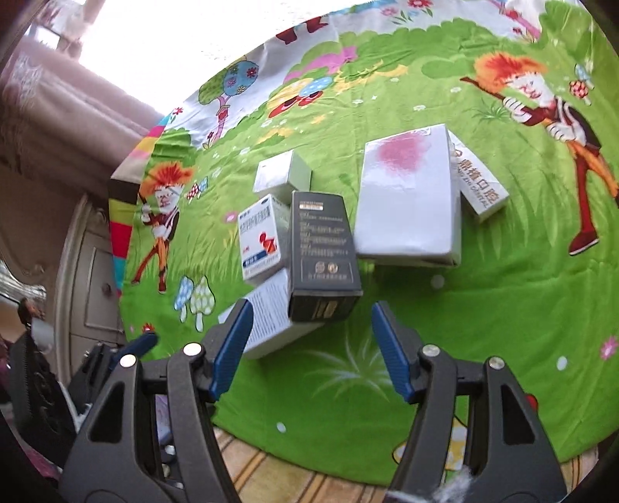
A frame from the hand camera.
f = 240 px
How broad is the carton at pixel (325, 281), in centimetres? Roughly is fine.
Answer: 4
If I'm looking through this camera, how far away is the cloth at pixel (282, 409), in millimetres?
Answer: 168
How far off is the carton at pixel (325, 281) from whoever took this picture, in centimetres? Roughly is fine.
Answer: 12
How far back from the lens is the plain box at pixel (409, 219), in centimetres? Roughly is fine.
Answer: 13
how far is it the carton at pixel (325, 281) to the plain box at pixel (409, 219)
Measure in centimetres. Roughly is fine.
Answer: 6
